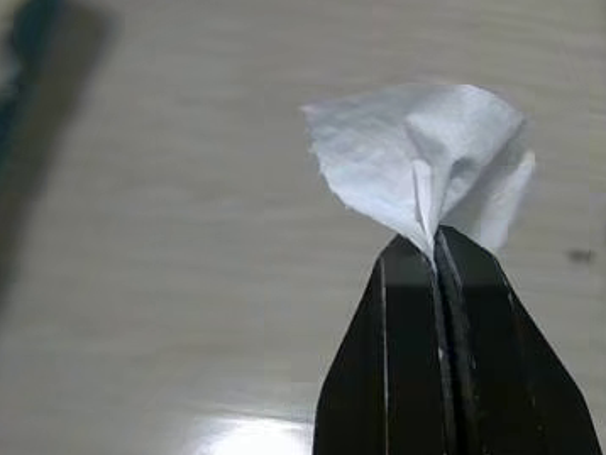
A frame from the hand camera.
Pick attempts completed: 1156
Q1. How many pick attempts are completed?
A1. 1156 pick attempts

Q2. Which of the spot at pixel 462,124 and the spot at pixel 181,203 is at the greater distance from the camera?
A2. The spot at pixel 181,203 lies farther out.

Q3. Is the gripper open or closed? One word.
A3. Closed

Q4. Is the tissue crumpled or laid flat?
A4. Crumpled

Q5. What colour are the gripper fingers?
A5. Black

